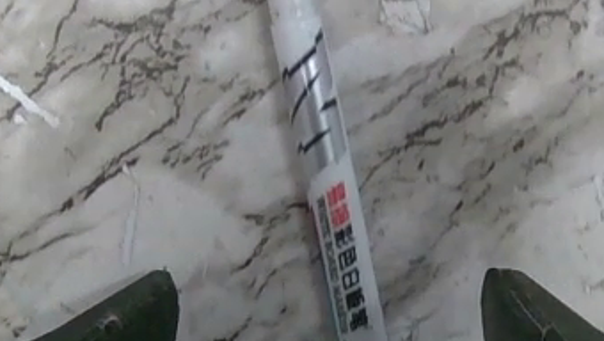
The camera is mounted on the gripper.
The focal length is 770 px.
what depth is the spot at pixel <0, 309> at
That's 14.8 centimetres.
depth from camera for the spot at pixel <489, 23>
Its depth is about 16.4 centimetres.
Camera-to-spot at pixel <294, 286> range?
Estimated at 16.0 centimetres.
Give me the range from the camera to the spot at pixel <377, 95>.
Roughly 16.1 centimetres.
